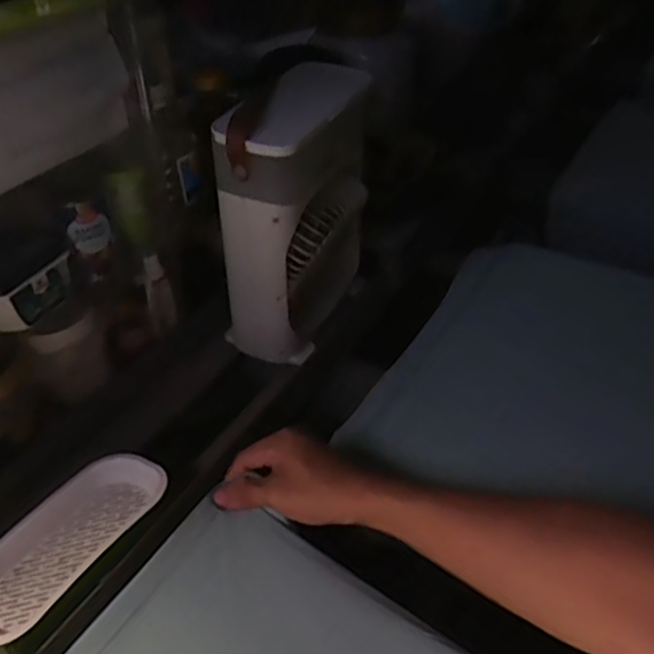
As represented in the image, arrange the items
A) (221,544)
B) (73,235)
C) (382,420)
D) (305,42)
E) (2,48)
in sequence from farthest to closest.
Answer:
(305,42) > (382,420) > (73,235) > (221,544) > (2,48)

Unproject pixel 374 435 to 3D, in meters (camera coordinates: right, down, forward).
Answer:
(0.046, 0.104, 0.656)

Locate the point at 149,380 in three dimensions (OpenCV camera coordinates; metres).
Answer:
(-0.187, 0.056, 0.718)

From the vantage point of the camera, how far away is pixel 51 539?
1.842 feet

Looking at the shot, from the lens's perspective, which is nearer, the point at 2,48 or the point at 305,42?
the point at 2,48

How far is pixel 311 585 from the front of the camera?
0.511m

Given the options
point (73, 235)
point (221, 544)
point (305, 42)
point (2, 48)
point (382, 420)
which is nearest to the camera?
point (2, 48)

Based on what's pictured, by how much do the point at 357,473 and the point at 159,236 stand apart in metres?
0.323

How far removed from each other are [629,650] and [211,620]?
0.905 feet

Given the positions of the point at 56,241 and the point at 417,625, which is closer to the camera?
the point at 417,625

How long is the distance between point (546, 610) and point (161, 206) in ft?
1.608

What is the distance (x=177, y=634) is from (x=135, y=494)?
0.137 m

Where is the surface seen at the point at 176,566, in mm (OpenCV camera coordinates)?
(-113, 180, 513)

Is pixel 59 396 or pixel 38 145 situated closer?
pixel 38 145

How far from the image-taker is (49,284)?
1.888ft

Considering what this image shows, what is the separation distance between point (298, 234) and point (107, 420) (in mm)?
265

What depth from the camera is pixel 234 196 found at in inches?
25.14

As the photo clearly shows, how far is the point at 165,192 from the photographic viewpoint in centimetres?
67.8

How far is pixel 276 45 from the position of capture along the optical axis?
1088 millimetres

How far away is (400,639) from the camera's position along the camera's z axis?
480mm

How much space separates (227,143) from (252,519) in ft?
1.047

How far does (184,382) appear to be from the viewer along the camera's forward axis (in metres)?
0.742

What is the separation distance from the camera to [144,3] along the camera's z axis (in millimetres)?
567
